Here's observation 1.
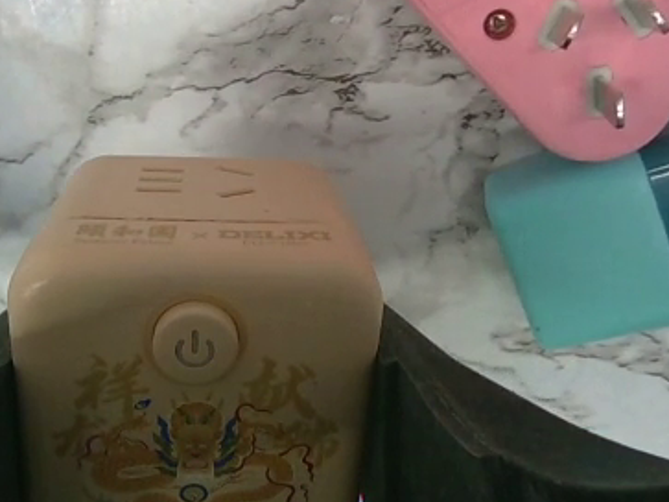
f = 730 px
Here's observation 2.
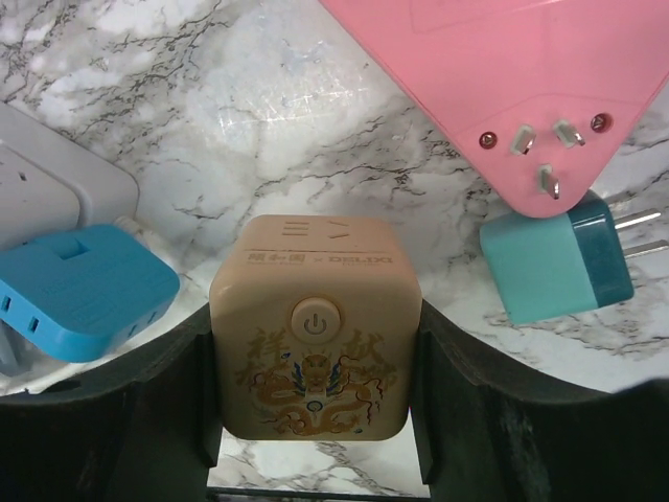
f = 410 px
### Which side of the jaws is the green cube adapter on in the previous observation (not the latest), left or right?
right

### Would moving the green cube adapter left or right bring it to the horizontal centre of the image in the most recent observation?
left

